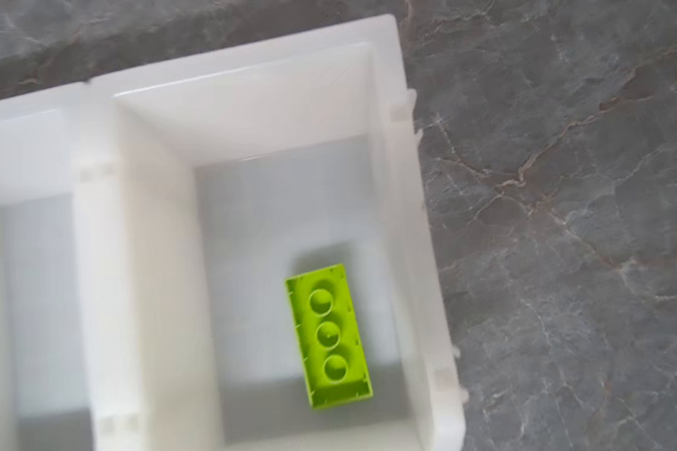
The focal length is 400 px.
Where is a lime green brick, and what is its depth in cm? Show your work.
Position in the image: (338, 382)
Opposite edges: (299, 344), (358, 330)
Apparent size = sqrt((358 - 299)^2 + (344 - 330)^2) = 61 px
Actual size ≈ 3.1 cm
Distance from the camera = focal length * actual size / apparent size = 400 * 3.1 / 61 = 20.3 cm
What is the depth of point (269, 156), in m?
0.22
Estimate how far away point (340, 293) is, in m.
0.20
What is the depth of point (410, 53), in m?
0.23
